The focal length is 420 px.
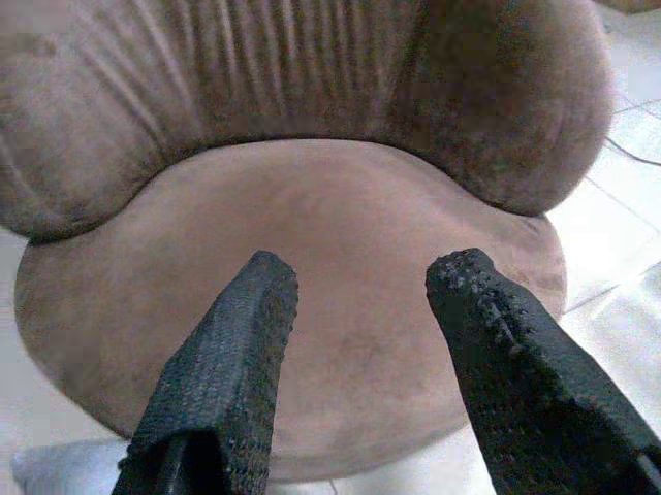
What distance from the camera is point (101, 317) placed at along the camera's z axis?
499 millimetres

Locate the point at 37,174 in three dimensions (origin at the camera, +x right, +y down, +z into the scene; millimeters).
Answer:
(-365, -88, 513)

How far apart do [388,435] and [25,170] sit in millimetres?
537

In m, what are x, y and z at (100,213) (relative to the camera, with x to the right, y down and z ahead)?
(-0.336, -0.046, 0.603)

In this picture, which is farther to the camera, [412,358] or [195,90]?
[195,90]

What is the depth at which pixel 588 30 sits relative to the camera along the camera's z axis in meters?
0.547

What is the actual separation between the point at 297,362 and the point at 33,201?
396 mm

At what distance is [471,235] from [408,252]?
115 mm

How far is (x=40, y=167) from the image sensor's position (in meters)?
0.512

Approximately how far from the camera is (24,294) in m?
0.549

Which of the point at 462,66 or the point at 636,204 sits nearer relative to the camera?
the point at 462,66

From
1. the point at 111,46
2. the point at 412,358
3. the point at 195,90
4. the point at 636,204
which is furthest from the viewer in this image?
the point at 636,204

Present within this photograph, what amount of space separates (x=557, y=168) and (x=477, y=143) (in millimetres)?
121

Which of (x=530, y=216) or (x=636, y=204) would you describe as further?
(x=636, y=204)

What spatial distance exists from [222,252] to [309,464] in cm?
28.3

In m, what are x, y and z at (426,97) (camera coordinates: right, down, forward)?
(0.159, -0.244, 0.680)

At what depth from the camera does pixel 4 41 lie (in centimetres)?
47.3

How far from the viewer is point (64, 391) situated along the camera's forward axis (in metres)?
0.478

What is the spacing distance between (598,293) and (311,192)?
2.830 feet

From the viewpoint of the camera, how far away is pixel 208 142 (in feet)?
2.423

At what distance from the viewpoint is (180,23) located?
0.617 meters

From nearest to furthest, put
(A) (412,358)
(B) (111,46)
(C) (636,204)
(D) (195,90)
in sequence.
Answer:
1. (A) (412,358)
2. (B) (111,46)
3. (D) (195,90)
4. (C) (636,204)

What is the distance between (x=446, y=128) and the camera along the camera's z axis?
67.8 cm
